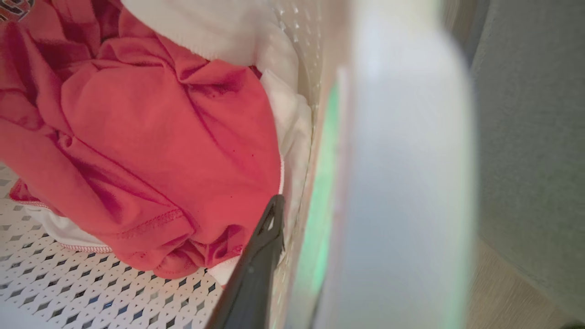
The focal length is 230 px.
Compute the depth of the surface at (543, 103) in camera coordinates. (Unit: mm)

The depth of the surface at (543, 103) is 146 mm.

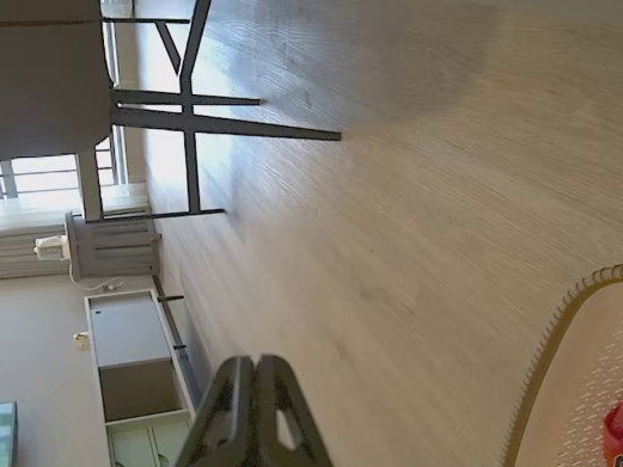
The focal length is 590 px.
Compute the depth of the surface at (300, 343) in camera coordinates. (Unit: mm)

The depth of the surface at (300, 343) is 1446 mm.

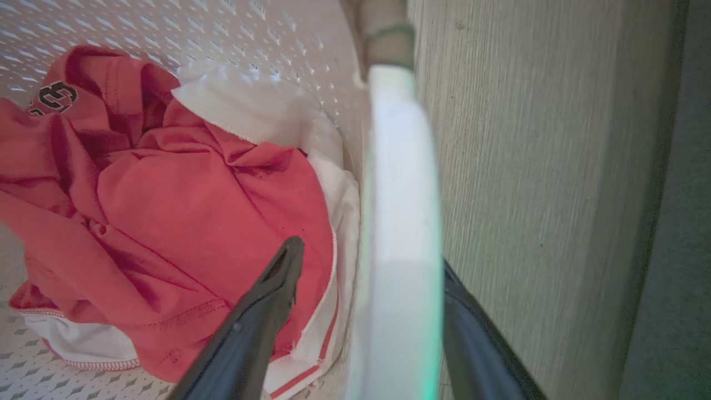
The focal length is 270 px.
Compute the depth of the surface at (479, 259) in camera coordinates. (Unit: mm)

The depth of the surface at (479, 259) is 198 mm.

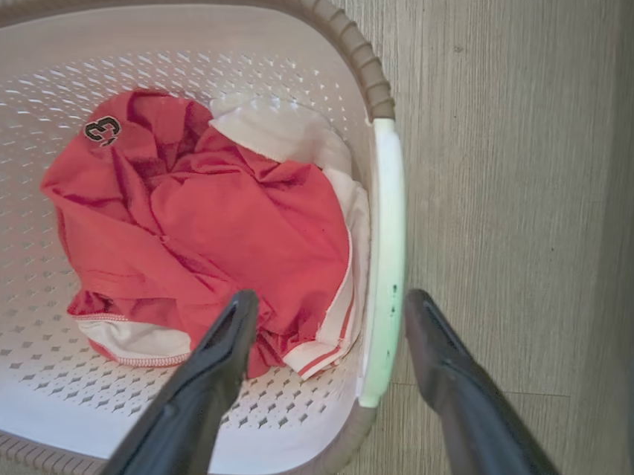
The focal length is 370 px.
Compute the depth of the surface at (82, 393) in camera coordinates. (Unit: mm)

The depth of the surface at (82, 393) is 265 mm.

